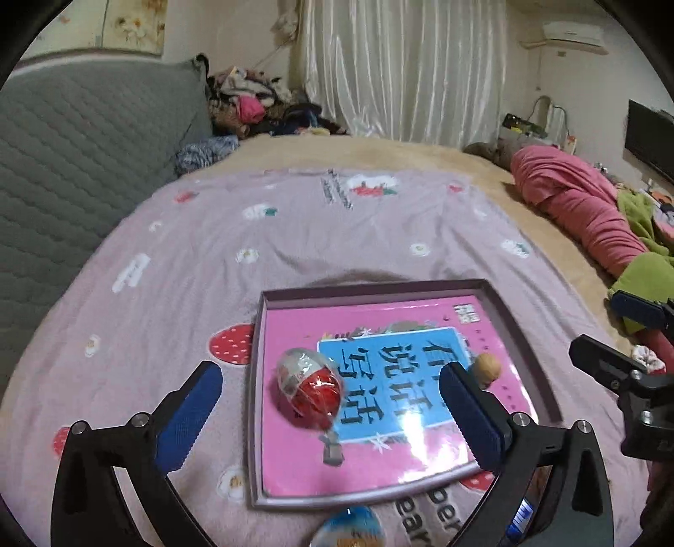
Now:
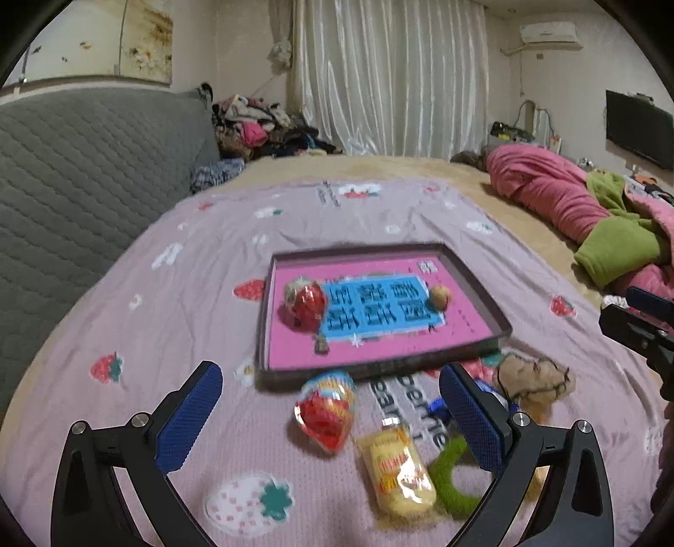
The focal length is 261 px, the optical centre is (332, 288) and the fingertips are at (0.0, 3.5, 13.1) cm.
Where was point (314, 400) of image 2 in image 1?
out of view
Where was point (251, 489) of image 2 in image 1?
out of view
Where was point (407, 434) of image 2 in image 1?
out of view
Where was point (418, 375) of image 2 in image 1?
[453, 487]
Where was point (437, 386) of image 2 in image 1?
[472, 497]
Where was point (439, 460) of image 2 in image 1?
out of view
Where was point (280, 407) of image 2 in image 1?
[282, 527]
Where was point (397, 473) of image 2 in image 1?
out of view
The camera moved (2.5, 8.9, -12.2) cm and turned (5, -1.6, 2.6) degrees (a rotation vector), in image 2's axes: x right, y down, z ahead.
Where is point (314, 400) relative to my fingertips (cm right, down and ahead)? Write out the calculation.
In image 1: out of view, so can't triangulate
Depth: about 19.9 cm
Right of the camera: about -1.5 cm
Down from the camera: about 9.2 cm
From the fingertips = (right, down, depth) - fingertips = (-1.5, 9.2, 19.9) - (0.0, 3.5, 13.1) = (-1.5, 5.7, 6.8) cm
Would closing now pinch that exact spot? no
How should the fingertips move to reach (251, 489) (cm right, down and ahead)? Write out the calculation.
In image 1: out of view, so can't triangulate
Depth: about 16.1 cm
Right of the camera: about -6.8 cm
Down from the camera: about 16.8 cm
From the fingertips = (right, down, depth) - fingertips = (-6.8, 16.8, 16.1) - (0.0, 3.5, 13.1) = (-6.8, 13.3, 3.0) cm
Would closing now pinch that exact spot? no
